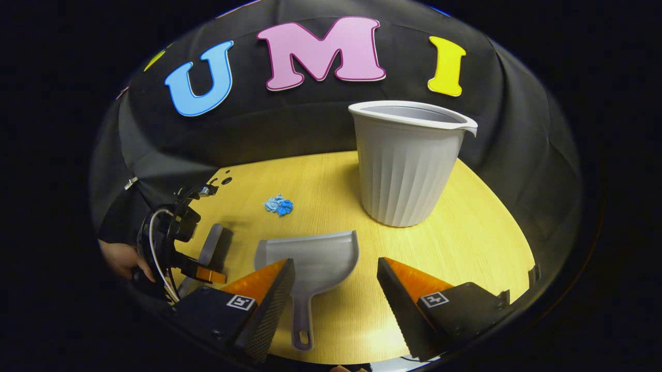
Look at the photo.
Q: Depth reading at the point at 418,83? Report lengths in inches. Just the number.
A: 14.6
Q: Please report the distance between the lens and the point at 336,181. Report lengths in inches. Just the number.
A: 20.5
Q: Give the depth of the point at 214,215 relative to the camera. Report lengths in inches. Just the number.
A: 17.9
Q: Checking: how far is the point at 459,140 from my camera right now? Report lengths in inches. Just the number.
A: 7.2
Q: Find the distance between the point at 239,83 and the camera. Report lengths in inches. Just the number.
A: 14.8
